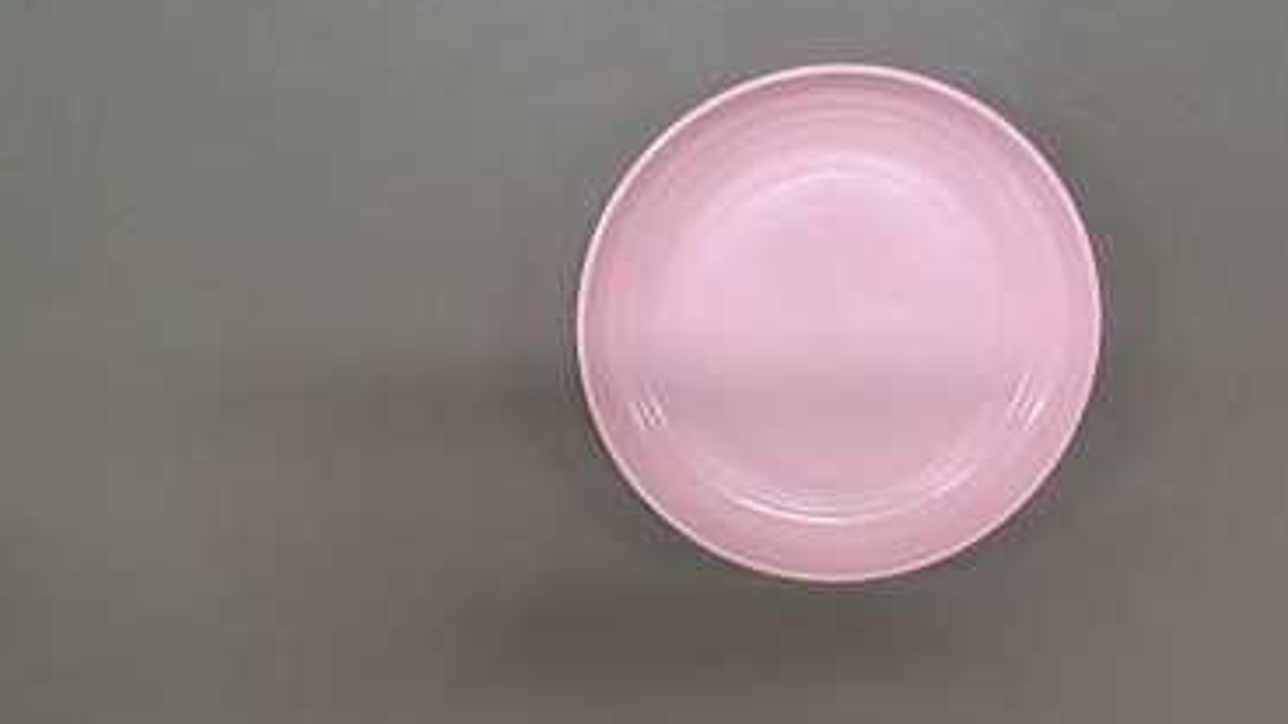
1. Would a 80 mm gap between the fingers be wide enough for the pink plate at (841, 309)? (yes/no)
No
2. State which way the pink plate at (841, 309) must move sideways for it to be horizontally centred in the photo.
Left
